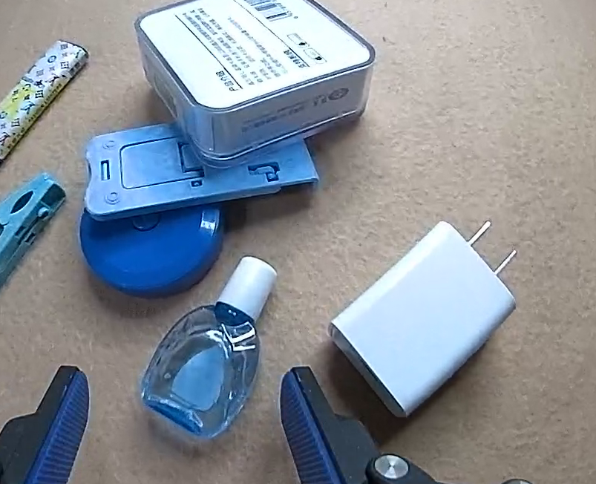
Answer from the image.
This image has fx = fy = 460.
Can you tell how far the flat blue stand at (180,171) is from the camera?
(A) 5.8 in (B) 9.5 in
A
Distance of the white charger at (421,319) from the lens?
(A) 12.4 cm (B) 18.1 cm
A
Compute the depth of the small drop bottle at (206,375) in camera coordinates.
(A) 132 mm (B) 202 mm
A
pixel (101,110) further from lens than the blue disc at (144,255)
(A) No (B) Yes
B
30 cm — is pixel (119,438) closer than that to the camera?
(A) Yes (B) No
A
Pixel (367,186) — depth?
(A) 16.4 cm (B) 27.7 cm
A
